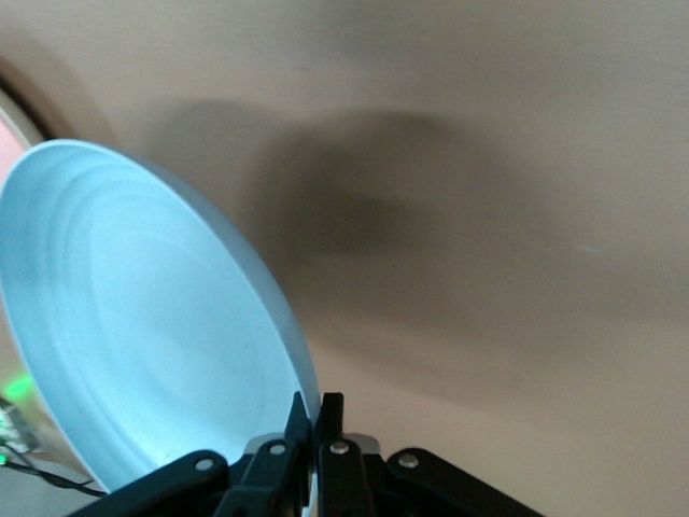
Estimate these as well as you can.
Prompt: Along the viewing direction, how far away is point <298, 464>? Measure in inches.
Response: I'd say 4.7 in.

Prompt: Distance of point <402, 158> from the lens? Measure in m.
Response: I'd say 0.227 m.

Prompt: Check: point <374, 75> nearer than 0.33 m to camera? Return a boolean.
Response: True

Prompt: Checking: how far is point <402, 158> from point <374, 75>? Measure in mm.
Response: I get 45 mm.

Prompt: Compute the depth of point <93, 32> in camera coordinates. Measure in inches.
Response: 10.4 in or so.

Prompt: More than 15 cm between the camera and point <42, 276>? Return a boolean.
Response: True

